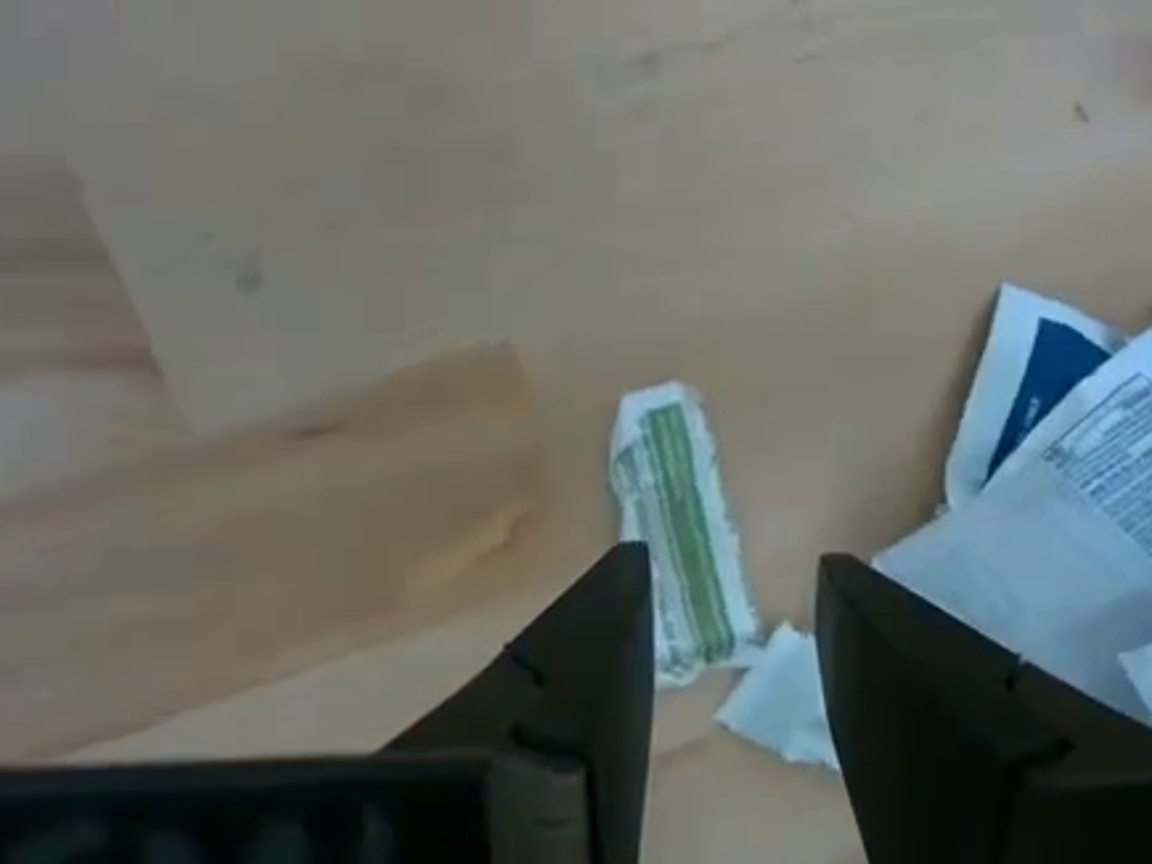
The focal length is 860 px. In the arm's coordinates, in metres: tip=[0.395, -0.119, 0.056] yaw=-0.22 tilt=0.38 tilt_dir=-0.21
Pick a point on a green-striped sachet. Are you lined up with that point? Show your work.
Green-striped sachet: at (681, 528)
Where the gripper would land: (636, 472)
Gap right in the image: about 0.008 m
Gap up in the image: about -0.012 m
Image right, in the arm's axes = (cos(yaw), sin(yaw)) = (cos(-0.22), sin(-0.22)) = (0.976, -0.218)
Image up, in the arm's axes = (-sin(yaw), cos(yaw)) = (0.218, 0.976)
Move = gap right * image right + gap up * image up = 0.008 * (0.976, -0.218) + (-0.012) * (0.218, 0.976) = (0.005, -0.013) m
Target = tip + move = (0.395, -0.119) + (0.005, -0.013) = (0.400, -0.132) m
Distance to move = sqrt(0.005^2 + (-0.013)^2) = 0.014 m
Lined up (within 0.02 m)? 0.014 < 0.02, so yes
